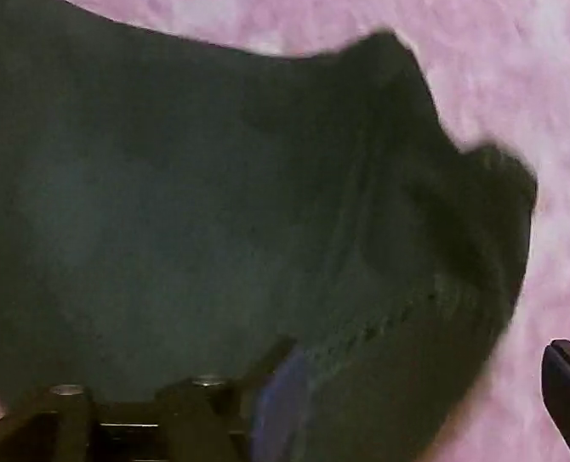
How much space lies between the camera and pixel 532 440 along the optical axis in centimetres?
35.4

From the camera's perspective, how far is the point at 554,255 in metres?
0.405

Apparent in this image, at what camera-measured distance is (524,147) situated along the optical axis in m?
0.440

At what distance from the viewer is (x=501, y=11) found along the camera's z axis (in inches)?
19.29

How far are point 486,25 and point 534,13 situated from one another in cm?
5.1

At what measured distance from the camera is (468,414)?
359 mm

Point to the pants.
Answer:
(189, 208)

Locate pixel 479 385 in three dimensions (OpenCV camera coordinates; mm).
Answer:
(113, 93, 363)

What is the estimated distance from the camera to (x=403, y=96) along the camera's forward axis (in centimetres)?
42.2

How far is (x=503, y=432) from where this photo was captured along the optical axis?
35.7cm

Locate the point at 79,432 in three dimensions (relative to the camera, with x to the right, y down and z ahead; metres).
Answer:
(-0.029, 0.028, 0.083)

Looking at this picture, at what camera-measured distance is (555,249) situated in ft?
1.336
